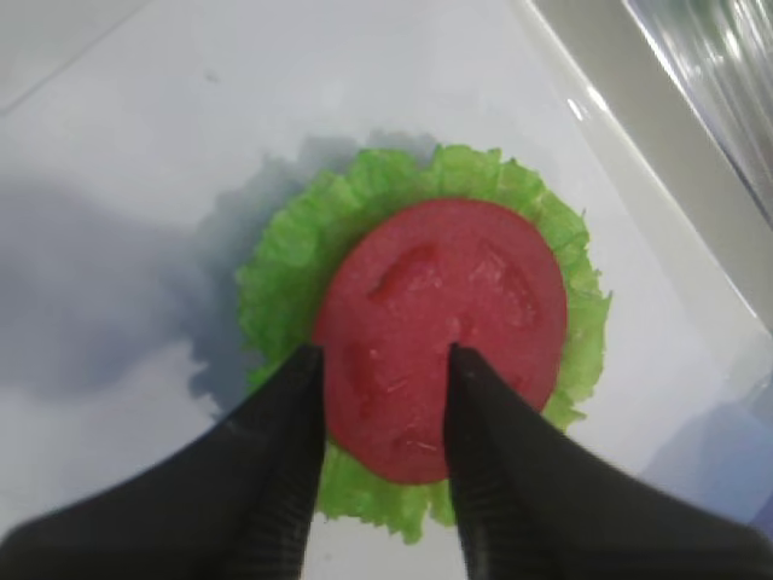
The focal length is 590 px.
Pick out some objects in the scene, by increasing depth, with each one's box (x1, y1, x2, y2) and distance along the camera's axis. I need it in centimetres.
red tomato slice: [314, 199, 566, 485]; 14.5 cm
green lettuce leaf: [237, 145, 610, 544]; 15.2 cm

